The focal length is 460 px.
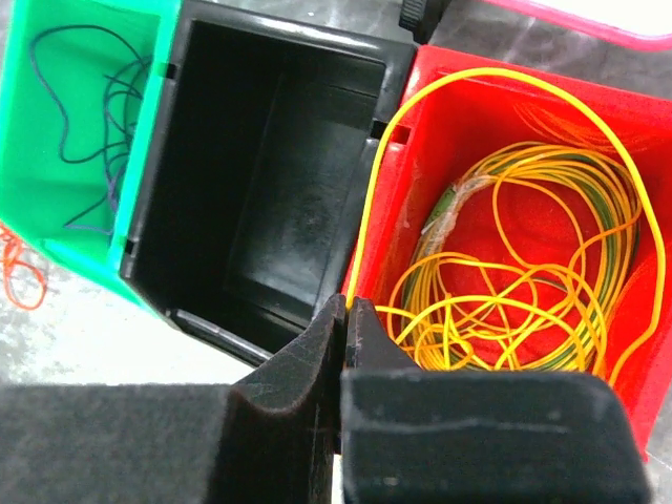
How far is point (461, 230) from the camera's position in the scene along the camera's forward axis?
0.787ft

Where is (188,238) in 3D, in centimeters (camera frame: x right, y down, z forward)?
(-8.3, -0.8, 26.6)

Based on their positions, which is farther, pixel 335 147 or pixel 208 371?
pixel 208 371

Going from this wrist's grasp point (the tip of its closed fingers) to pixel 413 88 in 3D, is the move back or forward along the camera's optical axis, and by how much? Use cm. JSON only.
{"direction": "forward", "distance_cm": 2.2}

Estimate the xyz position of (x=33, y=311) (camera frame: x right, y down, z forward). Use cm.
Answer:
(-25.5, 5.0, 40.3)

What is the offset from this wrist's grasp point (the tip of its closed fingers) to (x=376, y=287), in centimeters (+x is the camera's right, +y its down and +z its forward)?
(1.1, -0.3, 4.1)

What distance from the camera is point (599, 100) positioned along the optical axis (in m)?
0.146

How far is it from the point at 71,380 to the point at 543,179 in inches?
15.16

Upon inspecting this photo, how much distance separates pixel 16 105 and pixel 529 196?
29.6cm

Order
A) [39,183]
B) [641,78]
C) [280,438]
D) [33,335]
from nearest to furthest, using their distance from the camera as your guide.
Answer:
[280,438], [641,78], [39,183], [33,335]

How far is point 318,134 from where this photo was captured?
0.276 m

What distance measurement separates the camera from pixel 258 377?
8.2cm

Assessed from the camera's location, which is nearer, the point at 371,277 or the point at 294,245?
the point at 371,277

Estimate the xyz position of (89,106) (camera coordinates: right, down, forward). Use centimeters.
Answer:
(-16.3, -9.7, 31.3)

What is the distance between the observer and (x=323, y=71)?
266 mm

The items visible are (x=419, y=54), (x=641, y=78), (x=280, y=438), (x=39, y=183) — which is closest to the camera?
(x=280, y=438)

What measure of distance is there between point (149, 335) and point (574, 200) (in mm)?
298

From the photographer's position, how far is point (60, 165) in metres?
0.313

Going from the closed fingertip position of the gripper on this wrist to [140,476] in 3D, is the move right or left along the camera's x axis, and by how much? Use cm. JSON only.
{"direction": "left", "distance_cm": 1.8}

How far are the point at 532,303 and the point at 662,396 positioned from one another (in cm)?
8.5

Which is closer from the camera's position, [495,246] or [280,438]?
[280,438]

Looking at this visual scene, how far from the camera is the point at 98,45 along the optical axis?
0.986ft

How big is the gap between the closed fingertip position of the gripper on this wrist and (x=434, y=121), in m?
0.087

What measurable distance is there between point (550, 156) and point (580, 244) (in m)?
0.045

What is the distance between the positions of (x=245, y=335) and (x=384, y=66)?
0.527ft

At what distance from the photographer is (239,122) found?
0.267 meters

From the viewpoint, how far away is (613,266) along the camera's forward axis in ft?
0.656
